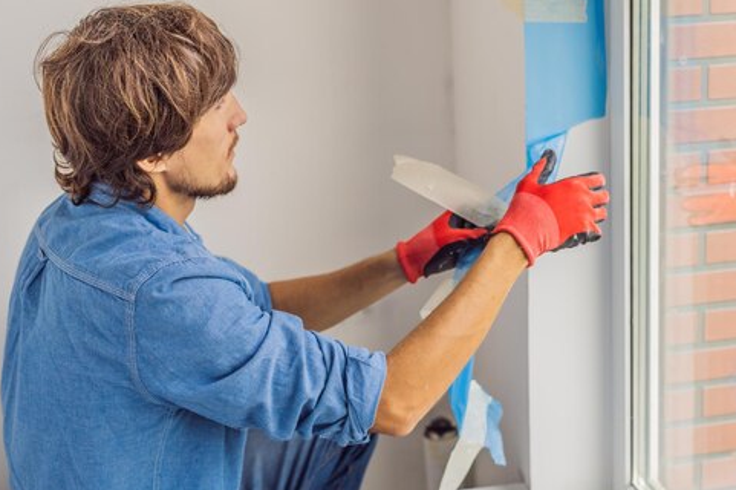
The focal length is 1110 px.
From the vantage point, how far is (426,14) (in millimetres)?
2040

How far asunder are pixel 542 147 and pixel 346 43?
527 millimetres

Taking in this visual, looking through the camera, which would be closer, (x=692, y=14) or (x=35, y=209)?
(x=692, y=14)

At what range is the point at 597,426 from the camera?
183 centimetres

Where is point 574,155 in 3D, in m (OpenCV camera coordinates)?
(0.32, -0.14, 1.69)

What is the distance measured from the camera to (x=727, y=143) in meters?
1.46

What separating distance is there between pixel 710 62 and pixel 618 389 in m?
0.57

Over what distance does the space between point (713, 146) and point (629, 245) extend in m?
0.25

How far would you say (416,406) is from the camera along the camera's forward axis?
4.65ft

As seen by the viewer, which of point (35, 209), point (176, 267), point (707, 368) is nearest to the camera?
point (176, 267)

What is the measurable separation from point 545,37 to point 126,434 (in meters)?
0.81

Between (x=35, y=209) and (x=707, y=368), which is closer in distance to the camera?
(x=707, y=368)

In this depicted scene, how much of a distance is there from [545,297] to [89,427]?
72 cm

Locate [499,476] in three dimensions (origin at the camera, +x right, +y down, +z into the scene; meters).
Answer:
(0.25, 0.44, 2.09)

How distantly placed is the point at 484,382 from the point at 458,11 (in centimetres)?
71

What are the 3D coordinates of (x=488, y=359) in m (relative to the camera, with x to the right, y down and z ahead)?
(0.23, 0.22, 2.11)

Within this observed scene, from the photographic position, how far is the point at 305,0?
2.00 m

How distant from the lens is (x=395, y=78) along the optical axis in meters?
2.06

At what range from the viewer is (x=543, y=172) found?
5.20ft

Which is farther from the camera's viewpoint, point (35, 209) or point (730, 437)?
point (35, 209)

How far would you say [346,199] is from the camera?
210cm

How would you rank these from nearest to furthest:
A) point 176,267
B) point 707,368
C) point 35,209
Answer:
point 176,267 < point 707,368 < point 35,209

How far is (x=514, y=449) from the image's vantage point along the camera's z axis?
1981 mm
